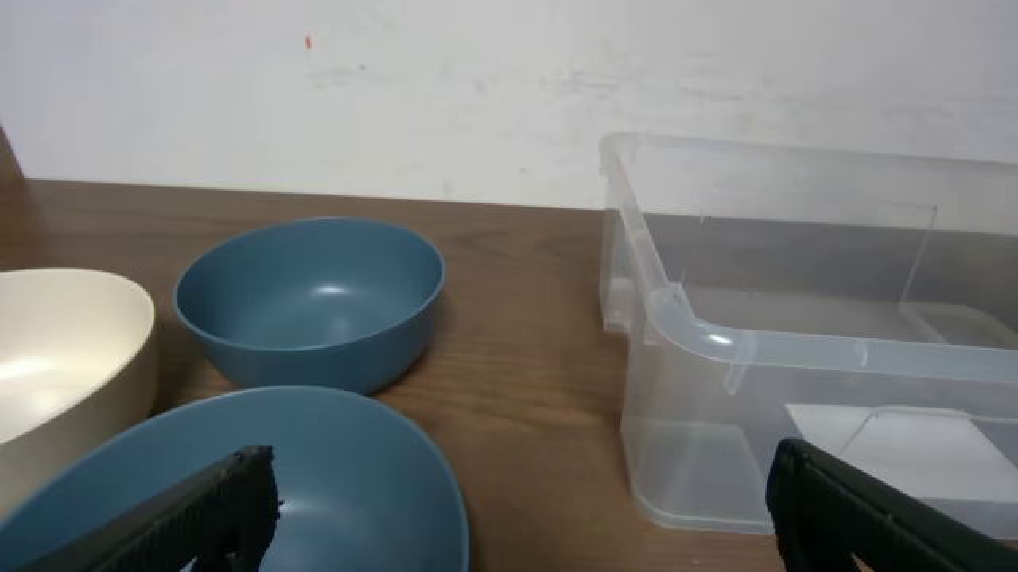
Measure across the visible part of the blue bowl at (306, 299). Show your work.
Actual size ≈ 15.4 cm
Opposite edges: (175, 296), (433, 309)
Apparent size = √((433 - 175)² + (309 - 296)²) = 258 px
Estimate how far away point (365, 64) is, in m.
0.526
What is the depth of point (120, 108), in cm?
55.5
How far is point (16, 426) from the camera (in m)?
0.296
